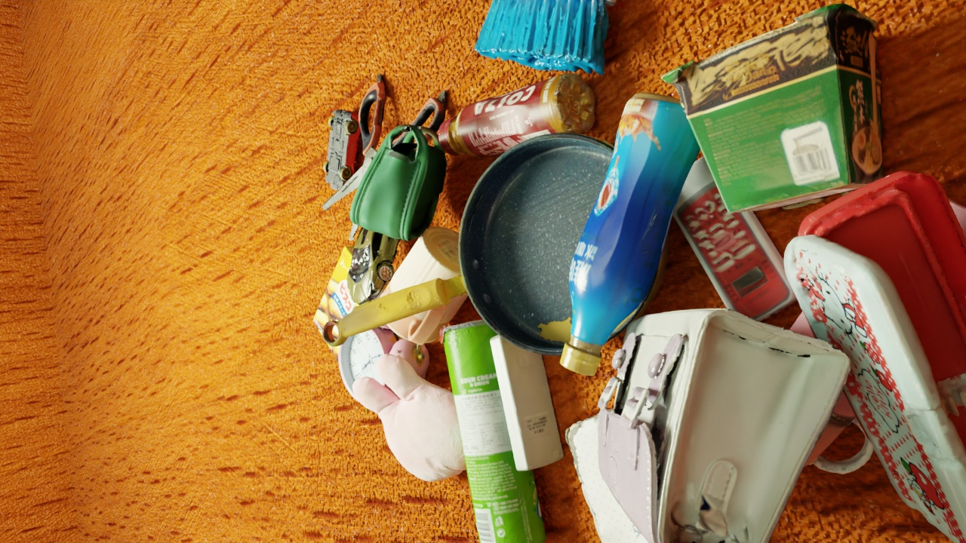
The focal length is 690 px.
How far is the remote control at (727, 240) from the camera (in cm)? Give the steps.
Opposite edges: (694, 163), (780, 310)
True size parallel to the image plane: about 13.5 cm
Apparent size = sqrt((780 - 694)^2 + (310 - 163)^2) = 170 px
Depth = focal length * true size / apparent size = 690 * 13.5 / 170 = 54.8 cm
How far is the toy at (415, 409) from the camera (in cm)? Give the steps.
Opposite edges: (379, 358), (457, 475)
True size parallel to the image plane: about 16.0 cm
Apparent size = sqrt((457 - 379)^2 + (475 - 358)^2) = 141 px
Depth = focal length * true size / apparent size = 690 * 16.0 / 141 = 78.3 cm
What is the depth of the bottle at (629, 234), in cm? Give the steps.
Opposite edges: (670, 96), (576, 373)
True size parallel to the image plane: about 22.7 cm
Apparent size = sqrt((670 - 576)^2 + (373 - 96)^2) = 293 px
Depth = focal length * true size / apparent size = 690 * 22.7 / 293 = 53.5 cm
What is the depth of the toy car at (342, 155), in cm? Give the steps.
Opposite edges: (343, 110), (336, 190)
True size parallel to the image plane: about 10.8 cm
Apparent size = sqrt((343 - 336)^2 + (190 - 110)^2) = 80 px
Depth = focal length * true size / apparent size = 690 * 10.8 / 80 = 93.2 cm
